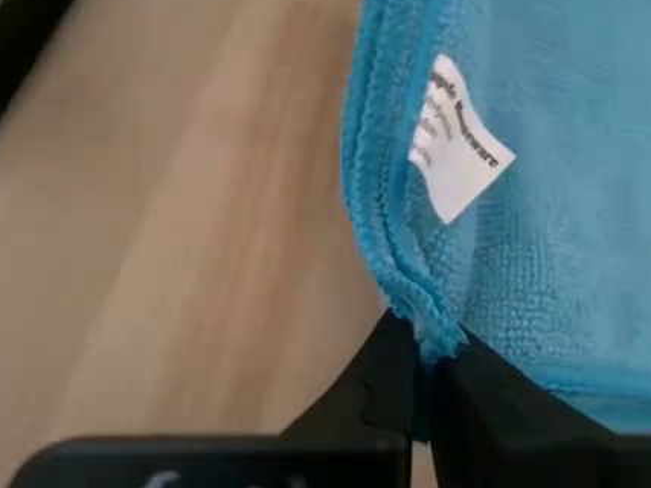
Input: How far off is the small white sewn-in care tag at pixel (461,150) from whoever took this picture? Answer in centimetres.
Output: 10.2 cm
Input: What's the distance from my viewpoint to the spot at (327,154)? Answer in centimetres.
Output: 14.4 cm
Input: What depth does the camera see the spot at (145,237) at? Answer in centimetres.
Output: 13.5 cm
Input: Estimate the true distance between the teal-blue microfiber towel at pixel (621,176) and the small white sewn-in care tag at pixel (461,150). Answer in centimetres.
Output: 6.1 cm
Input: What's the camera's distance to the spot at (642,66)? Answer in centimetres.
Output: 14.0 cm
